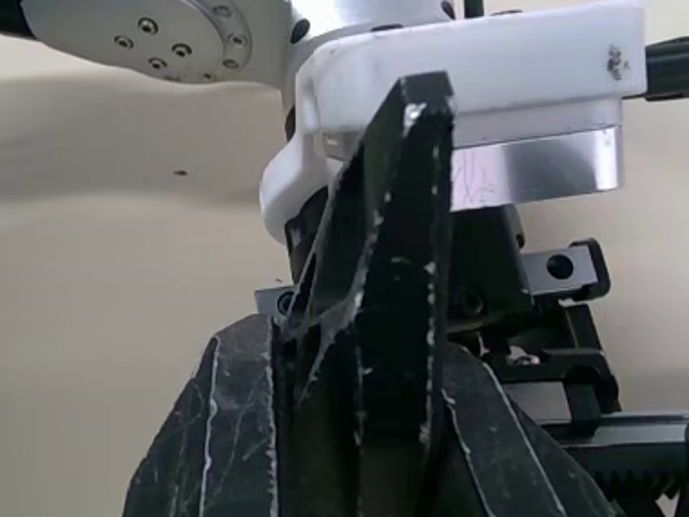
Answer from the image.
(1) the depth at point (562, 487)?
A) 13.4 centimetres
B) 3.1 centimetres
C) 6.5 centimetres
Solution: C
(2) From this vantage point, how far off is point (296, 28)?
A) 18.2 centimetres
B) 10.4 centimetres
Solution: A
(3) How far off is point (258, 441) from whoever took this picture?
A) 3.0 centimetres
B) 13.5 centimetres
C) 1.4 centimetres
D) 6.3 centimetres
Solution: D
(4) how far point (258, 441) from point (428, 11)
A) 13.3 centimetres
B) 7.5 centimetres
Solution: A
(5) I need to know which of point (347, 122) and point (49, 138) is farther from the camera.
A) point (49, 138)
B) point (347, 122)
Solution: A
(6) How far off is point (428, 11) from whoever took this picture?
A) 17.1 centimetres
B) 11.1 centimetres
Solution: A
